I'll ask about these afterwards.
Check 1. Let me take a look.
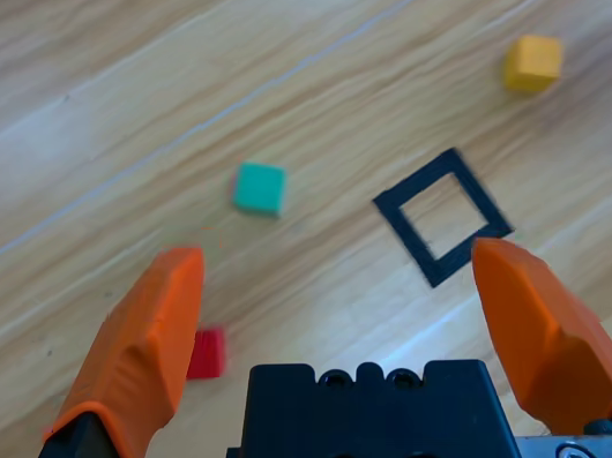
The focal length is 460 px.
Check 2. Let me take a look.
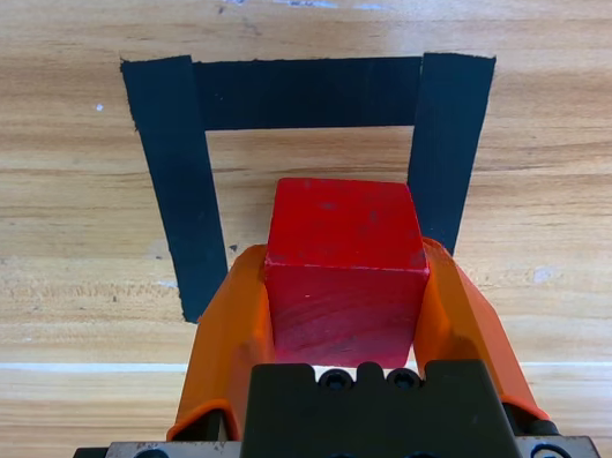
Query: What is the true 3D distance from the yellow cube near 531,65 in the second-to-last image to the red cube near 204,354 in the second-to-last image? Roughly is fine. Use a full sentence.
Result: The segment joining the yellow cube near 531,65 in the second-to-last image and the red cube near 204,354 in the second-to-last image has a length of 399 millimetres.
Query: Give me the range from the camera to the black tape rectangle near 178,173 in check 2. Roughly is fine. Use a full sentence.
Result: The range from the camera to the black tape rectangle near 178,173 in check 2 is 145 millimetres.
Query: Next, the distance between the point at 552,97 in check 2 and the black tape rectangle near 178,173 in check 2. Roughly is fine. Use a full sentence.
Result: The distance separating the point at 552,97 in check 2 and the black tape rectangle near 178,173 in check 2 is roughly 114 millimetres.
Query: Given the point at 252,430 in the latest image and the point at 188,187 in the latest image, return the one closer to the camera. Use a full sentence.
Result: Checking the point at 252,430 in the latest image against the point at 188,187 in the latest image, the one with less depth is the point at 252,430 in the latest image.
